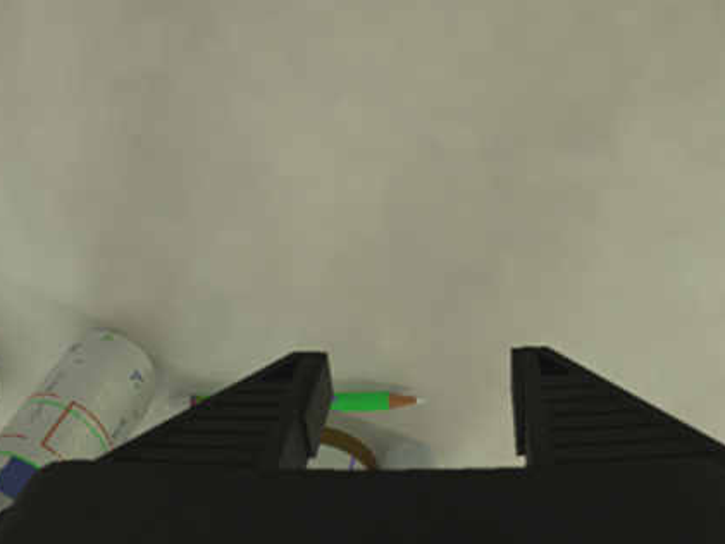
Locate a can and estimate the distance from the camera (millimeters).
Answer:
(61, 422), 309 millimeters

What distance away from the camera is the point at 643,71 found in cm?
28.4

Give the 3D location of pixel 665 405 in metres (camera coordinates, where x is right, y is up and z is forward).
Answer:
(0.153, -0.069, 0.352)

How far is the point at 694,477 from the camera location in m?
0.049

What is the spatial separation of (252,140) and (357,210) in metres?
0.057

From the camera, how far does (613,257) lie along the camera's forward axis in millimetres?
322

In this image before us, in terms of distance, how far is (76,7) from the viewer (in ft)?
1.013

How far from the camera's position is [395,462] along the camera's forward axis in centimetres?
37.0

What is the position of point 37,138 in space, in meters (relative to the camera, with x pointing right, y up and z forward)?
(-0.161, 0.064, 0.340)

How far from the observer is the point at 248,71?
0.311 meters

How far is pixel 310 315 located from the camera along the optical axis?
35.8 centimetres

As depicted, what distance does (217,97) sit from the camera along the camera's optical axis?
0.318 m
